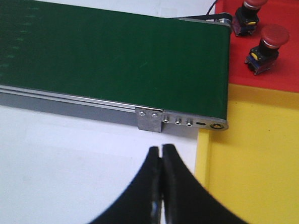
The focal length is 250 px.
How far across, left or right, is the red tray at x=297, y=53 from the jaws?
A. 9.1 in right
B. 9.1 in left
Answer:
A
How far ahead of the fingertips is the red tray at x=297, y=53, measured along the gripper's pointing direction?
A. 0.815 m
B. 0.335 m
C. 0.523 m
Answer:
B
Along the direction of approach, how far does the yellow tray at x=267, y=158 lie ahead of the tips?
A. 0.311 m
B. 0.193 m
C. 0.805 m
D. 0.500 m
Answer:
B
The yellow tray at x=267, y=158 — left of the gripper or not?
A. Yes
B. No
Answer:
B
